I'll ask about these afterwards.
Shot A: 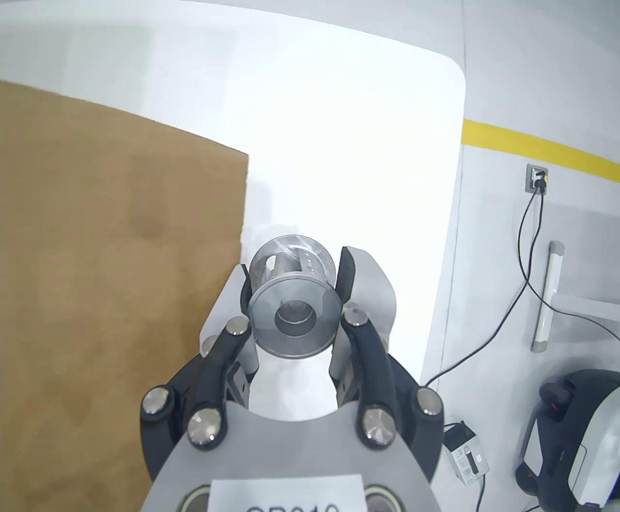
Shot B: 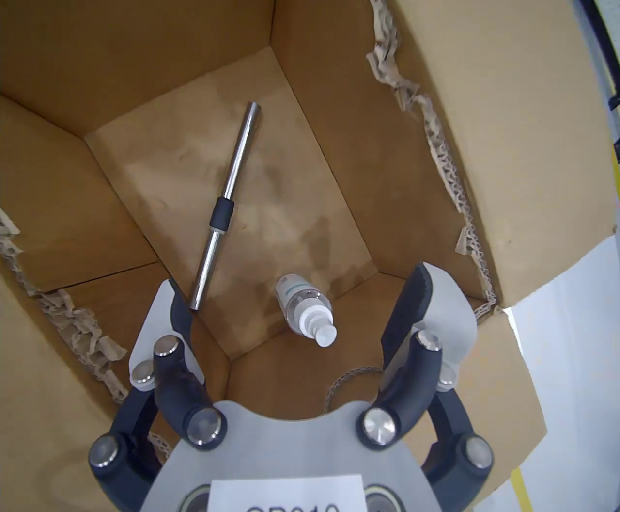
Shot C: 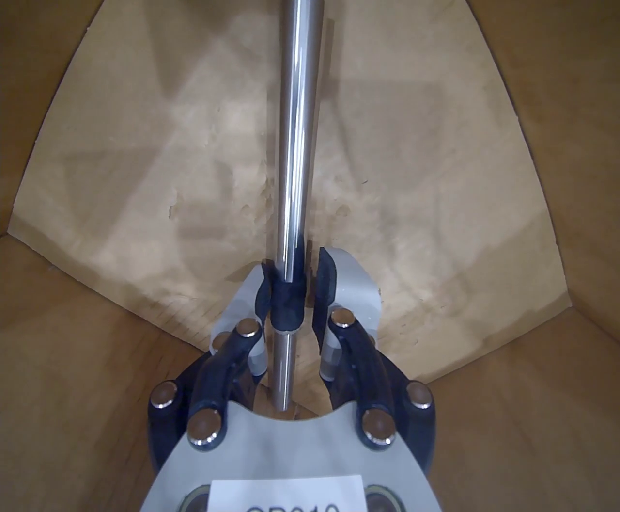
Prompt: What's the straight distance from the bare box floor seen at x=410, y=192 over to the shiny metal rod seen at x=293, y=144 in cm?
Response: They're about 6.5 cm apart.

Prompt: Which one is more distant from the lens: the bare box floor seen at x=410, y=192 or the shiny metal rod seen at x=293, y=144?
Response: That's the bare box floor.

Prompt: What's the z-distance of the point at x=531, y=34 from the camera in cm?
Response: It's roughly 6.3 cm from the lens.

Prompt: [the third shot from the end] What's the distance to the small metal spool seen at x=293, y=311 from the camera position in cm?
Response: Close to 10.4 cm.

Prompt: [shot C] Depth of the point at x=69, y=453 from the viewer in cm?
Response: 8.4 cm.

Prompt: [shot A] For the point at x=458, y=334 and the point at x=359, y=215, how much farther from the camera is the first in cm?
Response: 64.4 cm, approximately.

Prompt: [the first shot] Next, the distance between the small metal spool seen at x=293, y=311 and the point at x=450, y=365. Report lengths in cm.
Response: Approximately 105.4 cm.

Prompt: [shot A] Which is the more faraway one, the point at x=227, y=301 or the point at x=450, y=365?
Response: That would be the point at x=450, y=365.

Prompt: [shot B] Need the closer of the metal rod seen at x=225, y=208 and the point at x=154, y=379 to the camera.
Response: That's the point at x=154, y=379.

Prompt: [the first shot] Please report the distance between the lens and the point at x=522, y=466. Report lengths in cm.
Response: The camera is 93.7 cm from the point at x=522, y=466.

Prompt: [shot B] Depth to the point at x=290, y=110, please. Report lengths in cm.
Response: The point at x=290, y=110 sits about 26.3 cm away.

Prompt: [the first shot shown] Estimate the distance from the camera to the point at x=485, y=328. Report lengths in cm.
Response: 89.8 cm.

